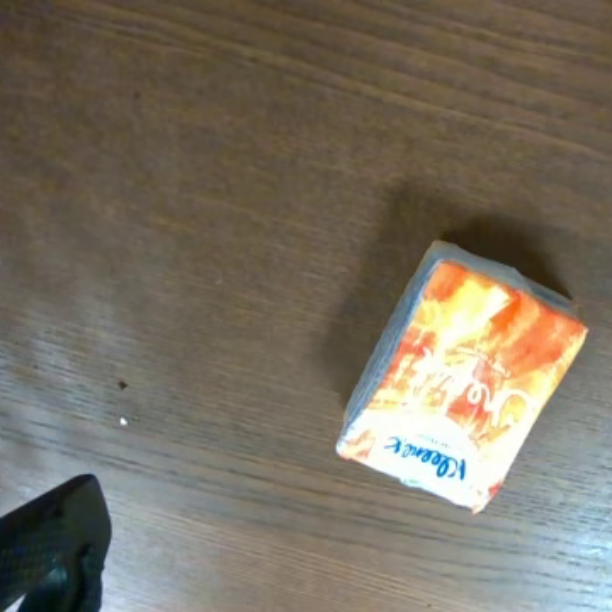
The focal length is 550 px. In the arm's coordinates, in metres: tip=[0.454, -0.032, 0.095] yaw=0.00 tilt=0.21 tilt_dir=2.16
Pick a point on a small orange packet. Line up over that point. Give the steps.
Small orange packet: pixel (481, 339)
Spot straight below the gripper: (411, 350)
Error right in the image ≈ 0.021 m
Error up in the image ≈ 0.004 m
Image right, in the arm's axes = (cos(yaw), sin(yaw)) = (cos(0.00), sin(0.00)) = (1.000, 0.000)
Image up, in the arm's axes = (-sin(yaw), cos(yaw)) = (0.000, 1.000)
Move = error right × image right + error up × image up = 0.021 × (1.000, 0.000) + 0.004 × (0.000, 1.000) = (0.021, 0.004) m
Goal = tip + move = (0.454, -0.032) + (0.021, 0.004) = (0.475, -0.028) m
Distance to move = √(0.021² + 0.004²) = 0.021 m
Lined up already (within 0.02 m)? 0.021 ≥ 0.02, so no
